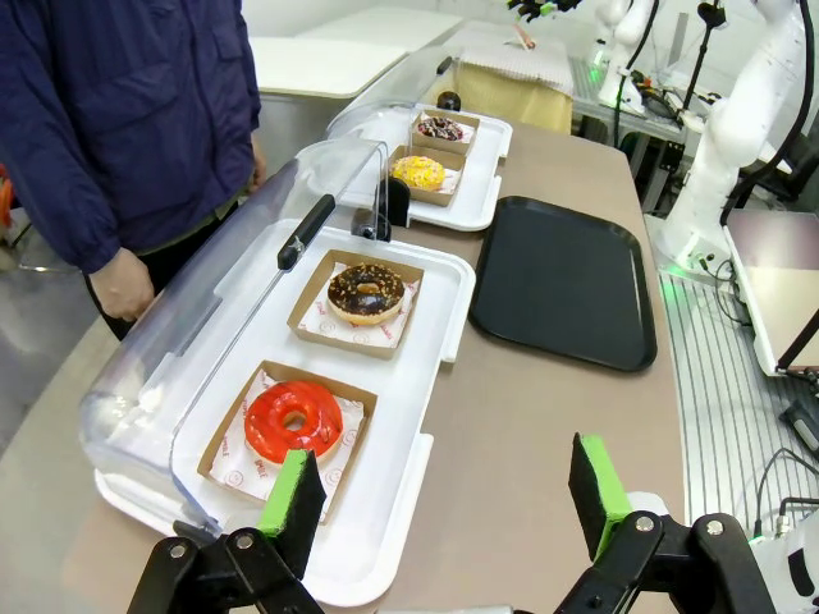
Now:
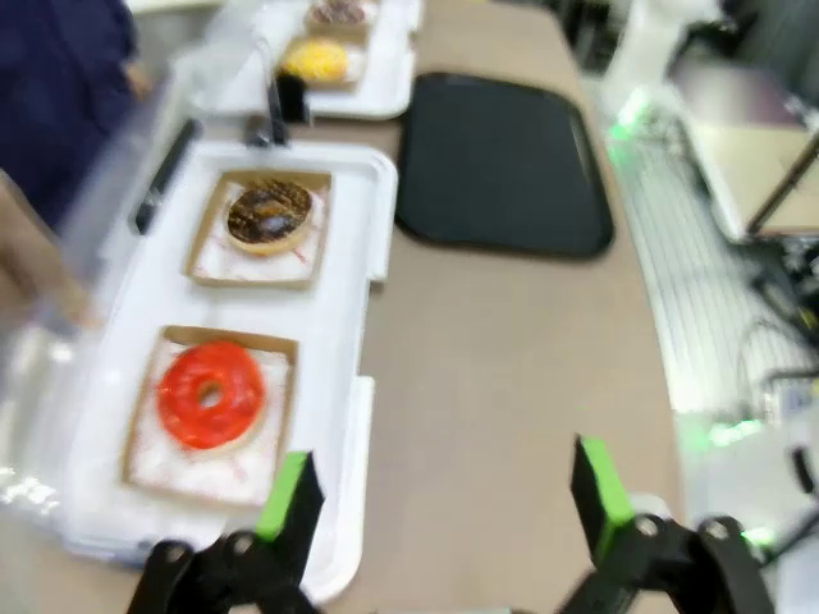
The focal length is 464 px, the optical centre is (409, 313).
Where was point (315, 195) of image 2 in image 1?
[406, 284]
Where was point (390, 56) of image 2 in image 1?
[481, 177]
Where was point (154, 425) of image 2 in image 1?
[239, 436]
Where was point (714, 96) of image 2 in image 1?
[766, 238]
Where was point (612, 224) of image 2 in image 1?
[656, 347]
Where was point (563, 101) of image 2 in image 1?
[625, 234]
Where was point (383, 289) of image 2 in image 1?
[451, 371]
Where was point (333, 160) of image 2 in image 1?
[423, 258]
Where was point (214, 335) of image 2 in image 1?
[306, 377]
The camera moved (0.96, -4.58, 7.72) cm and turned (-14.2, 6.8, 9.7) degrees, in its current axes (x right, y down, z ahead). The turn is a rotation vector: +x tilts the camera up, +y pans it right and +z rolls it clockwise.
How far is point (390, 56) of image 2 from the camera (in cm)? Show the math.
Match in image 1: (481, 177)
Lens distortion: too large to triangulate
Depth ≈ 66.9 cm
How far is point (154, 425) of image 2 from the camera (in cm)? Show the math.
Match in image 1: (239, 436)
Lens distortion: too large to triangulate
Depth ≈ 33.9 cm
